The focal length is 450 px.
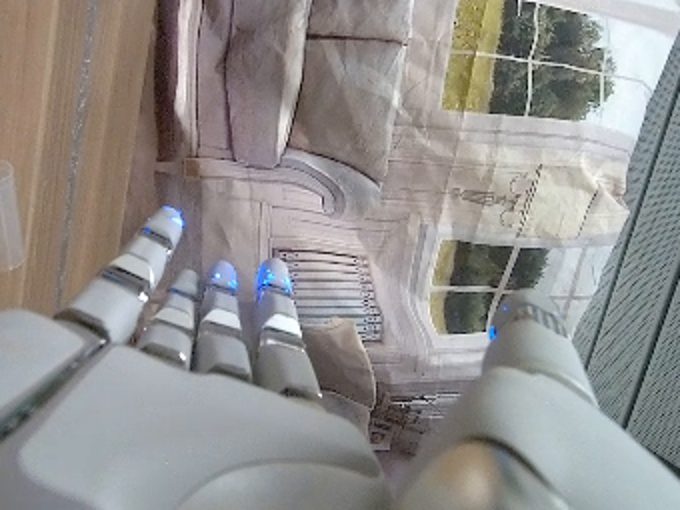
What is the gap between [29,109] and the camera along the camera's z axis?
11.05 inches

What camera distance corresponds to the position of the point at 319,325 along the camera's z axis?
0.692 m

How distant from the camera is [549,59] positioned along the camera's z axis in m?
0.723

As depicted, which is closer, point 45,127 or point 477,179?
point 45,127

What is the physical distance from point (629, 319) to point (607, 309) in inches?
3.12

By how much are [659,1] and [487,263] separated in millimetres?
464

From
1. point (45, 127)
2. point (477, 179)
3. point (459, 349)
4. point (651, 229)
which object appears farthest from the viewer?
point (651, 229)

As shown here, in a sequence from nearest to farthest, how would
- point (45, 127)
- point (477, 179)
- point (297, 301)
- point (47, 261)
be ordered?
point (45, 127)
point (47, 261)
point (297, 301)
point (477, 179)

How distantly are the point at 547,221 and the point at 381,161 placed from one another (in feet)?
0.925

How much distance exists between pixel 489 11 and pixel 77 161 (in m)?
0.588

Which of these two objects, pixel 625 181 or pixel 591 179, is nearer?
pixel 591 179

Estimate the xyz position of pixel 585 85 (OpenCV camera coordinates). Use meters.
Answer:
(0.357, -0.234, 0.744)

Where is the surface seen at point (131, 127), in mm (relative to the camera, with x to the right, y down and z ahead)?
(-286, -161, 576)

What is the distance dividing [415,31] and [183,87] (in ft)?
1.122

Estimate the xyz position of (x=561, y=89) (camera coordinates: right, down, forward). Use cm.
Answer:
(31.8, -22.6, 73.0)

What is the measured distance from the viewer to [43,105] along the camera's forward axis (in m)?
0.303

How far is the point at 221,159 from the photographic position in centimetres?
63.5

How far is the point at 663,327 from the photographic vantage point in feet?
4.969

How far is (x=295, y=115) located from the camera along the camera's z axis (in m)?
0.710

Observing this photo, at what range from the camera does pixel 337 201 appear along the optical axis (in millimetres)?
744

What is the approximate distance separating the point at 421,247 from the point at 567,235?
0.763 ft

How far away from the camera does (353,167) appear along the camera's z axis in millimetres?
735

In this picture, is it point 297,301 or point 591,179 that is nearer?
point 297,301
